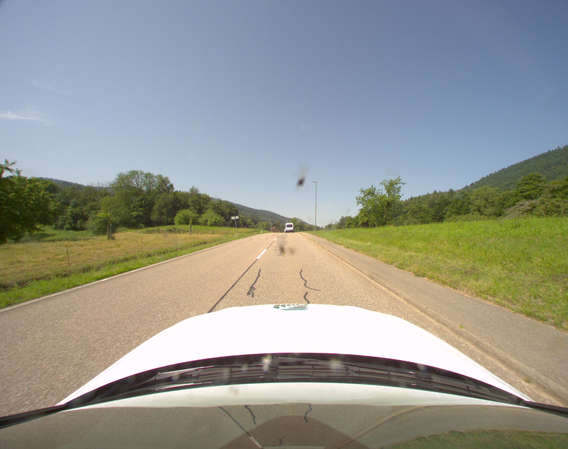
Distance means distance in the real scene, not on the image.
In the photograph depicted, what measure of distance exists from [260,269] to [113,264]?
5.64m

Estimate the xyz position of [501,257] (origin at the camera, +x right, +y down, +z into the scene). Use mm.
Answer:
(5203, 811, 5176)

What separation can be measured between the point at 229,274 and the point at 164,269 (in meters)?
2.51

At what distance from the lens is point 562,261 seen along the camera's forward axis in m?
4.12

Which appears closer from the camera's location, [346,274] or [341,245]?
[346,274]

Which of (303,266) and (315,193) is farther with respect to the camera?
(315,193)

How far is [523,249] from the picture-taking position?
507 cm

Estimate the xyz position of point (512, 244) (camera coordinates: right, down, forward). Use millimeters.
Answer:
(5878, 540, 5567)

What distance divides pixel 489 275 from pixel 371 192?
948 inches

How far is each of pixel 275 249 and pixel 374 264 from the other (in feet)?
22.5

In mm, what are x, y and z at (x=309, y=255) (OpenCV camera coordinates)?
(1089, 1592, 10713)

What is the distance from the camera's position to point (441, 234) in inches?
357

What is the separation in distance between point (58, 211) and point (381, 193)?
3397 cm

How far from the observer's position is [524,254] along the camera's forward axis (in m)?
4.77

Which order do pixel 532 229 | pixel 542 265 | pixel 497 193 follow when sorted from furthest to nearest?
pixel 497 193 > pixel 532 229 > pixel 542 265

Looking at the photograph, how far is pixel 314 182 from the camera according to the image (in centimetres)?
3068

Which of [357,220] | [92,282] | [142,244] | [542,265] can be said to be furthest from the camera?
[357,220]

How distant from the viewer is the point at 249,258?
9781mm

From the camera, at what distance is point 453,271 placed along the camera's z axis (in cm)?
534

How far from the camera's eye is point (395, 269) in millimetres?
6863

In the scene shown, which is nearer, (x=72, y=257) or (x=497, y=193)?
(x=72, y=257)

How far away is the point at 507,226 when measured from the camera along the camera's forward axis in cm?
735

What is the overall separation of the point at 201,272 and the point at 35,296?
3.53 m
